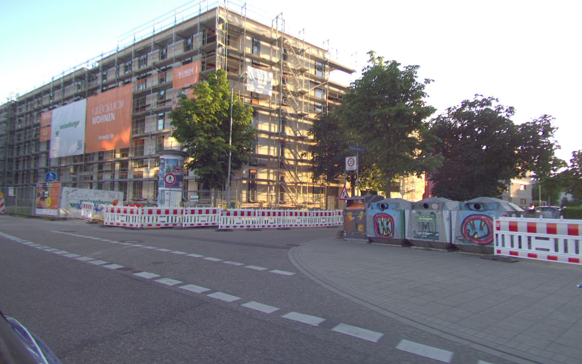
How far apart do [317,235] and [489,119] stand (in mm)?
11435

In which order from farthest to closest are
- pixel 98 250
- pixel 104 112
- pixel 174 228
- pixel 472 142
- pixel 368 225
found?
1. pixel 104 112
2. pixel 472 142
3. pixel 174 228
4. pixel 368 225
5. pixel 98 250

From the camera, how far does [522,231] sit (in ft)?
26.4

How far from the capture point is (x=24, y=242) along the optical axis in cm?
1029

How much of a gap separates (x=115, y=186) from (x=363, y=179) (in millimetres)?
25239

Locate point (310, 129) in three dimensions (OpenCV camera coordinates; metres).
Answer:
(1.67, -4.48, 28.44)

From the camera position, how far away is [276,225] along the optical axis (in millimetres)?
18196

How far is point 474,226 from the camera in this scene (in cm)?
910

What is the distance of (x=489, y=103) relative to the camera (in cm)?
1789

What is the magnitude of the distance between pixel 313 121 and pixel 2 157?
55.3 m

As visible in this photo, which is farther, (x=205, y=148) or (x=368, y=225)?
(x=205, y=148)

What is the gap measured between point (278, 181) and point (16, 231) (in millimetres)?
18486

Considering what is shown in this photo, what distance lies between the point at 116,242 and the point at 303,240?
7117 millimetres

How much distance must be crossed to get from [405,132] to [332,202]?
21546mm

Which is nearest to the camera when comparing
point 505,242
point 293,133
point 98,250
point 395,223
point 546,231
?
point 546,231

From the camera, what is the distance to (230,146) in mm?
18763

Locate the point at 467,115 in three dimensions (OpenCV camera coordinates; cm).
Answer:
(994, -366, 1818)

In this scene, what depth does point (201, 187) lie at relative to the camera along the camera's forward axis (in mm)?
25490

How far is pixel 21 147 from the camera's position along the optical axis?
4825 centimetres

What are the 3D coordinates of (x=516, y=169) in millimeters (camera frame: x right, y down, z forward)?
(13455, -727, 19317)

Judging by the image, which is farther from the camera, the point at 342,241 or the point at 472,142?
the point at 472,142

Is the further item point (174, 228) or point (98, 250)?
point (174, 228)

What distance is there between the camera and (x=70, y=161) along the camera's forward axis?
39892mm
